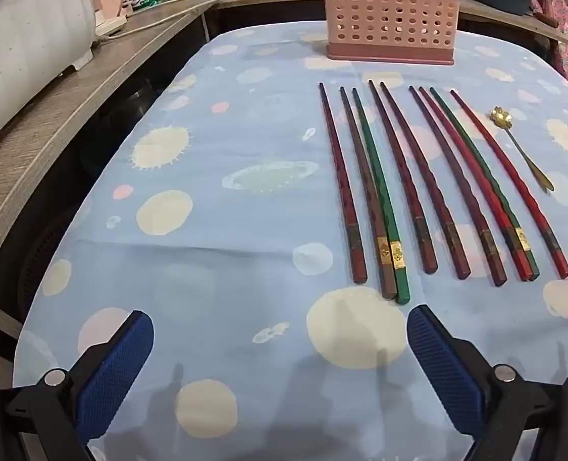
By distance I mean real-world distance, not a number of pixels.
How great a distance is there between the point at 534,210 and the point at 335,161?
0.556 ft

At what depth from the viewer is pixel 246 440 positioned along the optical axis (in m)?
0.126

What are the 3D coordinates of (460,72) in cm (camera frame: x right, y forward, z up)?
(23.7, 32.6, 20.7)

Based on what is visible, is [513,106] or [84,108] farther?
[513,106]

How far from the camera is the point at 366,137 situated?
252 mm

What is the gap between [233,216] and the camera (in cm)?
21.5

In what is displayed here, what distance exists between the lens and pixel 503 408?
5.2cm

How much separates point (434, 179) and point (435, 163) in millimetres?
23

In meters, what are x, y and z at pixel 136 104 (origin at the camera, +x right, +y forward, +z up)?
(-0.287, 0.520, 0.244)

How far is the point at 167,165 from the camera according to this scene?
260 millimetres

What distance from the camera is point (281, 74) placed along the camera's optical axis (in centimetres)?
34.5

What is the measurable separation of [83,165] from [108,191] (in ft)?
1.433

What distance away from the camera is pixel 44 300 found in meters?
0.183

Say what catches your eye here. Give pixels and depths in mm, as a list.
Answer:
- blue planet-print tablecloth (226, 205): 222 mm

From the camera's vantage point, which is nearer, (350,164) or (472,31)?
(350,164)

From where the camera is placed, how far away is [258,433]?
0.128m

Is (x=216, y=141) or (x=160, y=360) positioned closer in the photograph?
(x=160, y=360)

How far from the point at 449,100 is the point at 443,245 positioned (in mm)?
197
